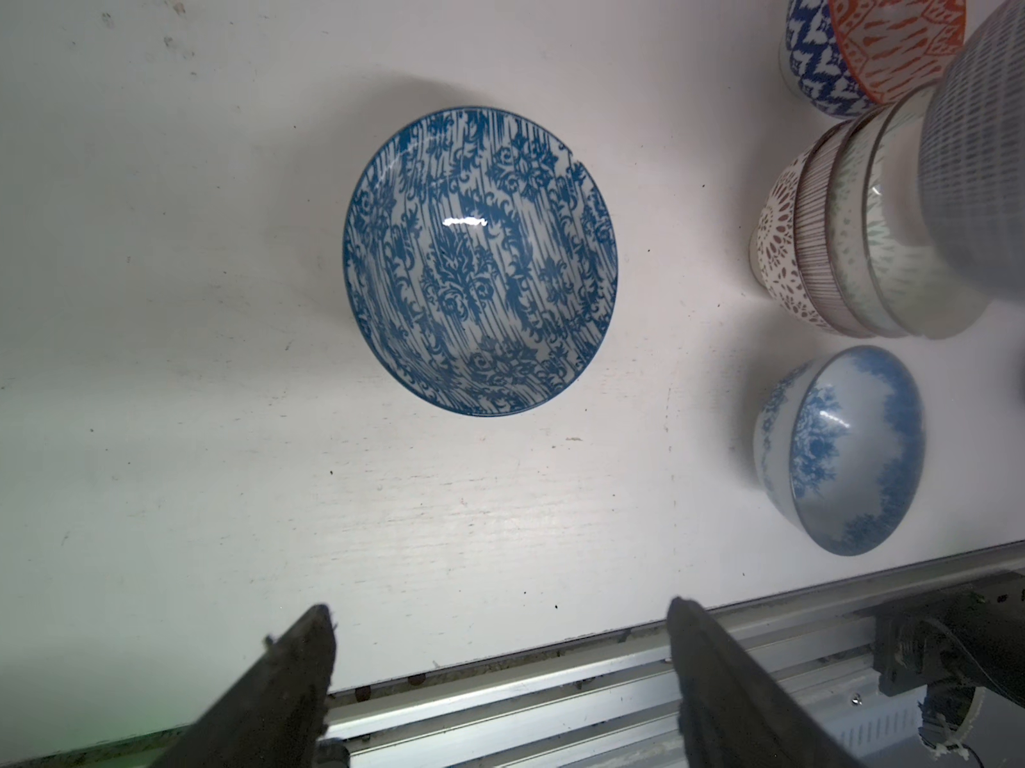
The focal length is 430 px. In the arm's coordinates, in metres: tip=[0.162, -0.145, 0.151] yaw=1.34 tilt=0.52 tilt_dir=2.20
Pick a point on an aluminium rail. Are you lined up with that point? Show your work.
Aluminium rail: at (565, 685)
Where the gripper would land: (415, 458)
Offset right in the picture ≈ 0.089 m
Offset up in the picture ≈ -0.142 m
Picture right, in the arm's axes = (cos(yaw), sin(yaw)) = (cos(1.34), sin(1.34)) = (0.229, 0.973)
Picture up, in the arm's axes = (-sin(yaw), cos(yaw)) = (-0.973, 0.229)
Move = offset right * picture right + offset up * picture up = 0.089 * (0.229, 0.973) + (-0.142) * (-0.973, 0.229) = (0.159, 0.054) m
Goal = tip + move = (0.162, -0.145) + (0.159, 0.054) = (0.321, -0.091) m
Length of the move = sqrt(0.159^2 + 0.054^2) = 0.168 m
Lined up (within 0.02 m)? 0.168 >= 0.02, so no
